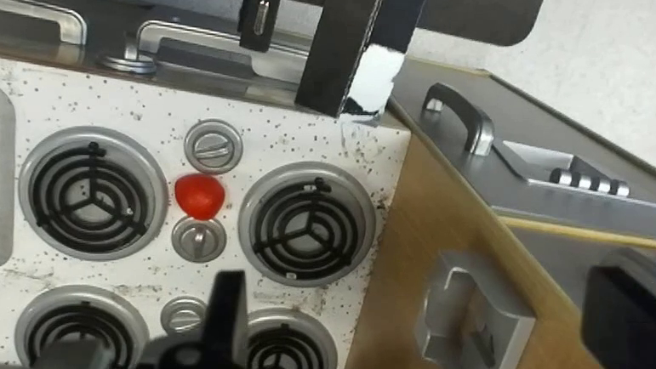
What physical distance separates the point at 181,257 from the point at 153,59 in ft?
0.622

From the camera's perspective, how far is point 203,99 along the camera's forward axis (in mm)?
548

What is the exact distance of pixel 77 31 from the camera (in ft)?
2.084

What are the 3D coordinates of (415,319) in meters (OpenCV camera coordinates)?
(0.070, 0.108, 0.495)

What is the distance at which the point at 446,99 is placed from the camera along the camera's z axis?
0.624 m

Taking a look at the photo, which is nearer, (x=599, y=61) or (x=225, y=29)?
(x=225, y=29)

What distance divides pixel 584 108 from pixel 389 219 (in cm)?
58.7

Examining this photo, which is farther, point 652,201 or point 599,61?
point 599,61

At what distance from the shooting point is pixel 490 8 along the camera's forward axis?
0.443m

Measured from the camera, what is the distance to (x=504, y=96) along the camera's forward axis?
2.658ft

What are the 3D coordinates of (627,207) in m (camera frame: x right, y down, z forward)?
(0.231, 0.018, 0.489)

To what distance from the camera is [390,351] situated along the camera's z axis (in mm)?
541

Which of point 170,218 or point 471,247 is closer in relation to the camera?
point 471,247

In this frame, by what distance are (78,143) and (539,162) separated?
0.408m

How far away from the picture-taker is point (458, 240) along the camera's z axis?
0.441 metres

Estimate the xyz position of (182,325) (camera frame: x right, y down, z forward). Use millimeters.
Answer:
(-149, 144, 628)

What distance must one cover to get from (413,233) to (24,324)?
39.2 cm

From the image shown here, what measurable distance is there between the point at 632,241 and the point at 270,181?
30.5 centimetres

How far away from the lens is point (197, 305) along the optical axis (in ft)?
2.036

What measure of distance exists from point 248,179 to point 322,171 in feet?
0.227

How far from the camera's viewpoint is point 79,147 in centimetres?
54.8

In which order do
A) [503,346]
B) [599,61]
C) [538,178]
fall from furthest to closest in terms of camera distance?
1. [599,61]
2. [538,178]
3. [503,346]

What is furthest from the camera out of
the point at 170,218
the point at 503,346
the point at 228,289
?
the point at 170,218
